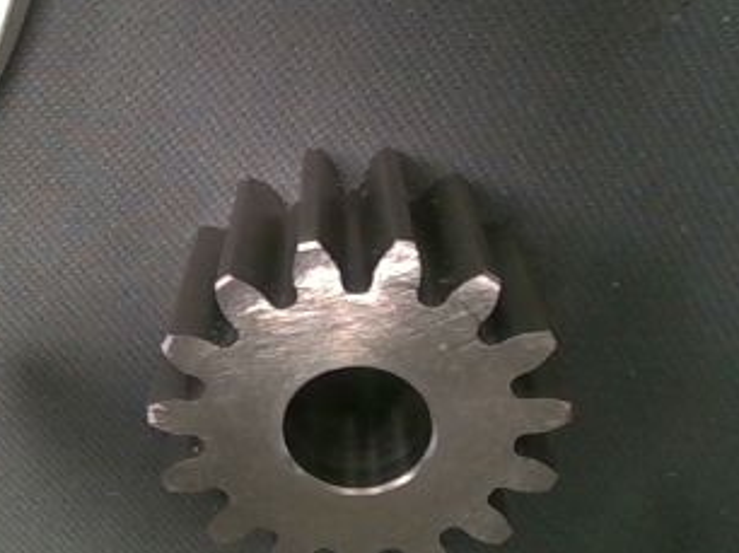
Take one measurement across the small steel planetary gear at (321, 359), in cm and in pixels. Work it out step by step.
Physical span ≈ 3.9 cm
Edge pixels: (173, 330), (569, 409)
Apparent span = sqrt((569 - 173)^2 + (409 - 330)^2) = 404 px
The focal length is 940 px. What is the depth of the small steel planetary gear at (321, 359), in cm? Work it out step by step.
Depth = focal length * physical span / apparent span = 940 * 3.9 / 404 = 9.1 cm
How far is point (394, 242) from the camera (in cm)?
8.3
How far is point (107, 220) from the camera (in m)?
0.106
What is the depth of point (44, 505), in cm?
12.5
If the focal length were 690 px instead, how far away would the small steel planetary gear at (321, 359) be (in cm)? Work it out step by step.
Depth = focal length * physical span / apparent span = 690 * 3.9 / 404 = 6.7 cm
